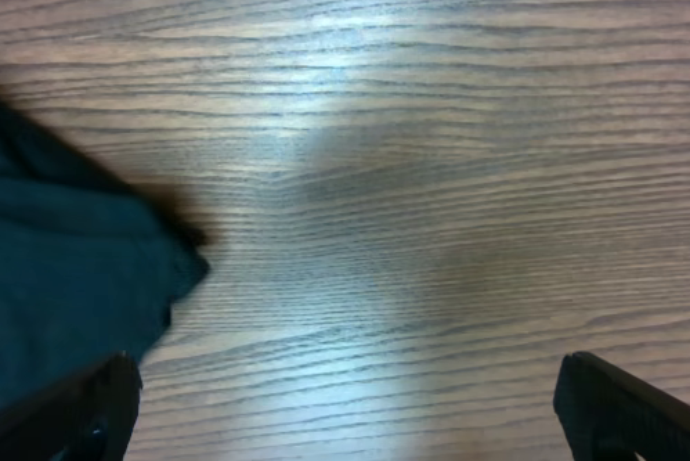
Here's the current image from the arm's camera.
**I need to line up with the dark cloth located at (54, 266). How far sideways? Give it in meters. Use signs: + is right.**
-0.163

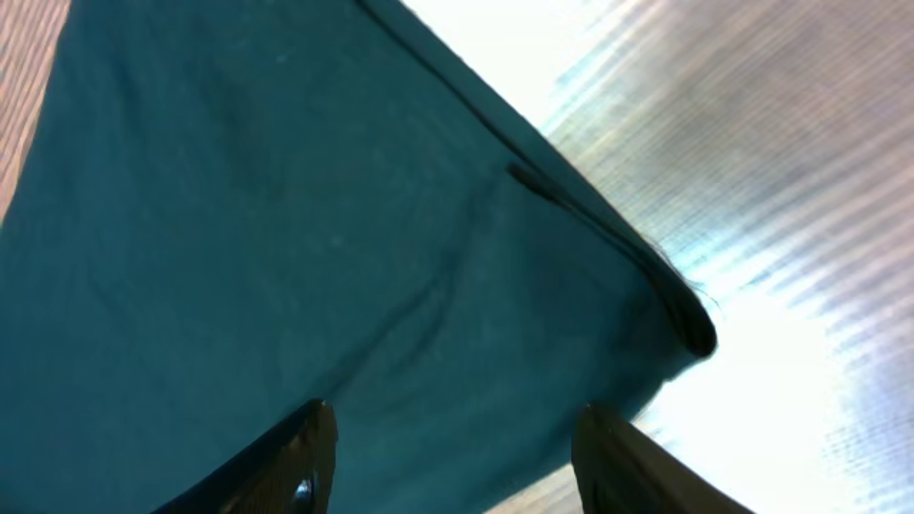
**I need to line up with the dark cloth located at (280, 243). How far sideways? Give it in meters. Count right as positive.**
-0.096

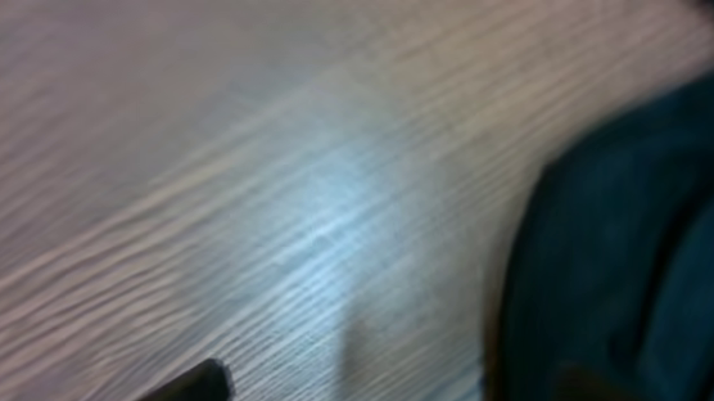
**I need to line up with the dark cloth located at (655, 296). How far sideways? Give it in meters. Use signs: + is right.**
+0.130

